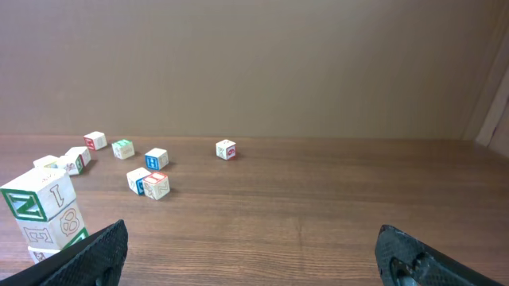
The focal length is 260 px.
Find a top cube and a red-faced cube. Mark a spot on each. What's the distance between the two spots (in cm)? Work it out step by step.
Top cube: pixel (96, 142), depth ≈ 56.6 cm
Red-faced cube: pixel (225, 146), depth ≈ 52.5 cm
Gap across the image ≈ 28.9 cm
Depth gap = 56.6 - 52.5 = 4.1 cm
Total distance = √(gap across the image² + depth gap²) = √(28.9² + 4.1²) = 29.2 cm
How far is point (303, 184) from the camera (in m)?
0.454
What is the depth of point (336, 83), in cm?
58.4
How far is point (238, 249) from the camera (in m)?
0.323
